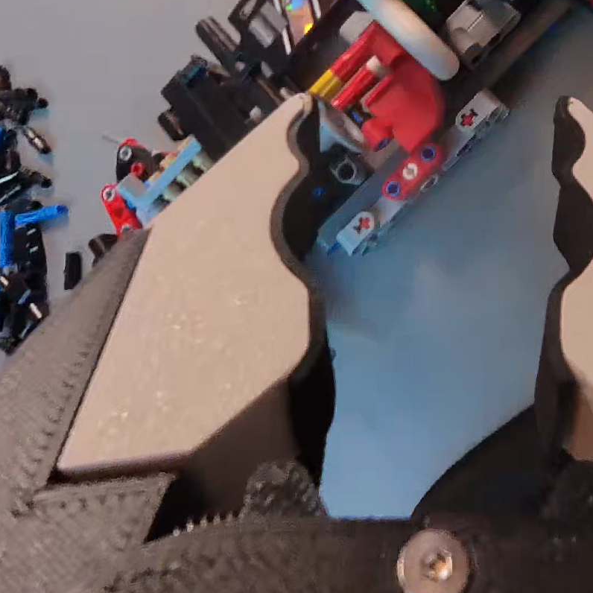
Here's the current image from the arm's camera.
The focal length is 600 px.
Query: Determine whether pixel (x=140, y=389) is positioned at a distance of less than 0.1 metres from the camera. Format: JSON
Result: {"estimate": true}
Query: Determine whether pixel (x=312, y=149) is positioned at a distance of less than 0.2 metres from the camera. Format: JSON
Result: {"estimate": true}
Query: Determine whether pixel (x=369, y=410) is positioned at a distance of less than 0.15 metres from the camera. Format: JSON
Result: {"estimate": false}
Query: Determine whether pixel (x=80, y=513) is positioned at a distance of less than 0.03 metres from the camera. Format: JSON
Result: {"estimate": false}
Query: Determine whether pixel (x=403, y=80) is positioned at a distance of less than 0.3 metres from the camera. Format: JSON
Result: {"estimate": true}
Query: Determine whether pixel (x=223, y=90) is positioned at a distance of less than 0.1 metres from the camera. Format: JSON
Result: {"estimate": false}
